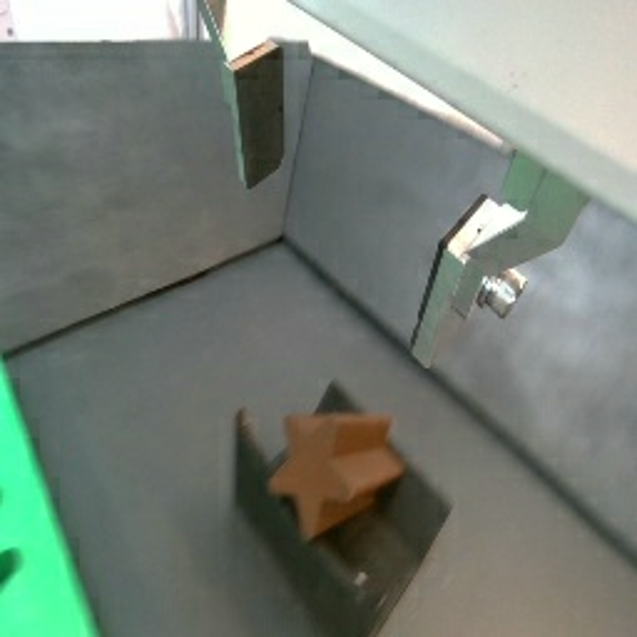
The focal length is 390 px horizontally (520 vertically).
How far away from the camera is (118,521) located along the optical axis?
0.897ft

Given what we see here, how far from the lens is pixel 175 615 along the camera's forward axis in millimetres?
243

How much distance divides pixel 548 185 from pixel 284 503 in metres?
0.199

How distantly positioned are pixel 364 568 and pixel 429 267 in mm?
258

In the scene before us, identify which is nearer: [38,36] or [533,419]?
[533,419]

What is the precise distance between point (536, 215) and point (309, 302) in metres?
0.380

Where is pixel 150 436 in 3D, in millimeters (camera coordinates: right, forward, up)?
(-132, 319, -71)

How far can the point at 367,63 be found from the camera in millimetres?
576

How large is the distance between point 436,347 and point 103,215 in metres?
0.385

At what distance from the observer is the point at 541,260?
391mm

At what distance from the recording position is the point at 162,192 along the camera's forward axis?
0.434 m

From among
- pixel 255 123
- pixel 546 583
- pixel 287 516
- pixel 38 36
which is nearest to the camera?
pixel 255 123

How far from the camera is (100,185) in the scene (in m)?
0.398

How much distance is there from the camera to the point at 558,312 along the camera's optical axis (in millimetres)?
373

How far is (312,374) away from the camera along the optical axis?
0.391m

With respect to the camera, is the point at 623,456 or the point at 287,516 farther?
the point at 623,456

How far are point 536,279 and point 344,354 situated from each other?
0.659 ft

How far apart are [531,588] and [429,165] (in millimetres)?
342

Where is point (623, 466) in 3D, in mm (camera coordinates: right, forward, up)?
(265, 328, -93)

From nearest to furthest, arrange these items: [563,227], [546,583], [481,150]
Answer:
[563,227], [546,583], [481,150]

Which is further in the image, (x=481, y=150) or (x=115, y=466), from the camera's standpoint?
(x=481, y=150)

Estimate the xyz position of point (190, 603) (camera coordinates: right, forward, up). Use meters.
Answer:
(-0.078, 0.249, -0.136)

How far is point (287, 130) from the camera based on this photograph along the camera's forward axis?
544 mm
